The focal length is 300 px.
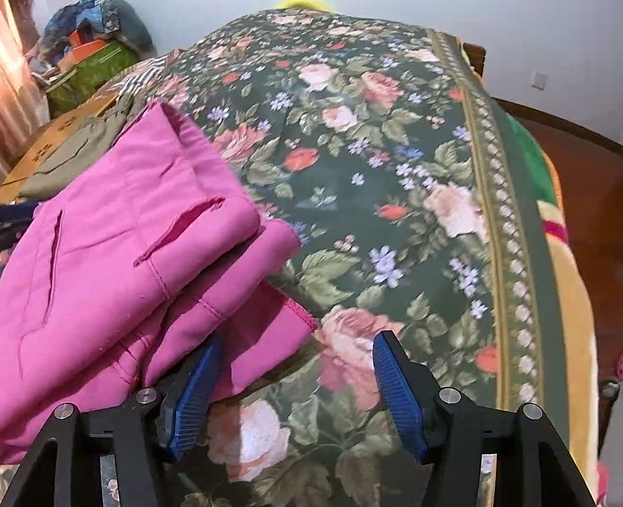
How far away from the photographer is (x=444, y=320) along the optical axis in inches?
6.22

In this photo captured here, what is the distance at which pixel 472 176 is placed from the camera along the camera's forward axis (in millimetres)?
236

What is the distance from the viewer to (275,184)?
0.235m

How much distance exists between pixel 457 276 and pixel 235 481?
0.561 ft

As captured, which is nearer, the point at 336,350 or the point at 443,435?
the point at 443,435

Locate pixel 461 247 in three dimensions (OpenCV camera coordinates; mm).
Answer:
(109, -5, 197)

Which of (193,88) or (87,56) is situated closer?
(193,88)

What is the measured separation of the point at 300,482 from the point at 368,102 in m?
0.312

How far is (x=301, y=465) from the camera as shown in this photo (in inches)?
3.92

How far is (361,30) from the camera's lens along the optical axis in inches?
16.90

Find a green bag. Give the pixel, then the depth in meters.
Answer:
[89, 65], 0.985 meters

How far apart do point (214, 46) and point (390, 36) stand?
38.2cm

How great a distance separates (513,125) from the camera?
26.2 cm

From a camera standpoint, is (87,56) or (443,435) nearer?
(443,435)

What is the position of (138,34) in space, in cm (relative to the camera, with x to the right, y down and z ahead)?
(-93.8, -124.0, 111.9)

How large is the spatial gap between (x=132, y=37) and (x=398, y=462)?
76.48 inches

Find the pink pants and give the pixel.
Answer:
(123,273)

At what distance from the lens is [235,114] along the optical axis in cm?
28.4

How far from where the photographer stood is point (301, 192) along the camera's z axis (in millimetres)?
228
